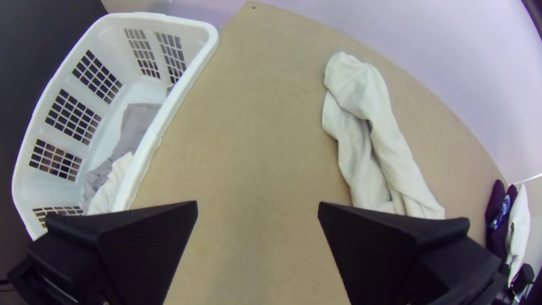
Is the surface at (317,148) nearer than 10 centimeters to the camera or not? Return JSON.
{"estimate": false}
As seen in the photo, which lies farther from the camera: the surface at (224,216) or the surface at (360,260)? Return JSON.
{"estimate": "surface at (224,216)"}
What's the depth of the surface at (106,279) in this frame? Report lengths in cm. Return JSON.
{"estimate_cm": 3.3}
How far is the surface at (224,216) to the surface at (366,58)? Report lengths in cm. Return JSON.
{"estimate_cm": 39.7}
Calculate the distance from the surface at (317,148) to the surface at (293,71). Report lengths in cm. Return JSON.
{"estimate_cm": 13.6}
What distance is the surface at (105,88) from the camera at? Report lengths in cm. Return JSON.
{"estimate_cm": 44.4}
Checking: how far is the surface at (366,58) from my camera right now? Report lengths in cm. Return JSON.
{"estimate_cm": 35.9}
How far from the surface at (106,279) is the surface at (360,260)? Report lengths in cm. Return JSON.
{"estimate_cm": 8.8}
